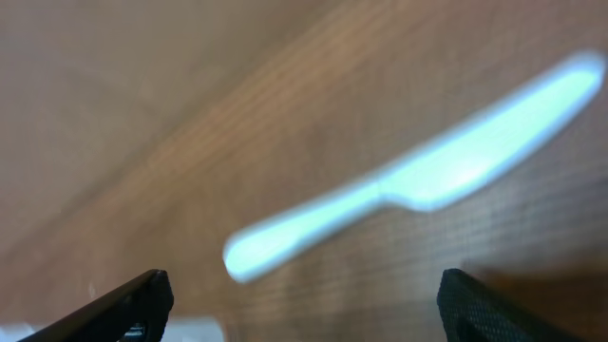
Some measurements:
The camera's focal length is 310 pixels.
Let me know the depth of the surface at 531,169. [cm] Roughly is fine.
Maybe 11 centimeters.
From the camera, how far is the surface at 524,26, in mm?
Roughly 123 millimeters from the viewpoint.
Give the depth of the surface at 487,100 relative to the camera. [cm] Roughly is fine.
Estimated at 12 centimeters.
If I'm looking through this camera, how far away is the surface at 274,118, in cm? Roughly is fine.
The camera is 19 centimeters from the surface at 274,118.
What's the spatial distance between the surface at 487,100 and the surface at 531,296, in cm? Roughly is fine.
It's about 7 centimeters.
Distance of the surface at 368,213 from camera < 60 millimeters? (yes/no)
no
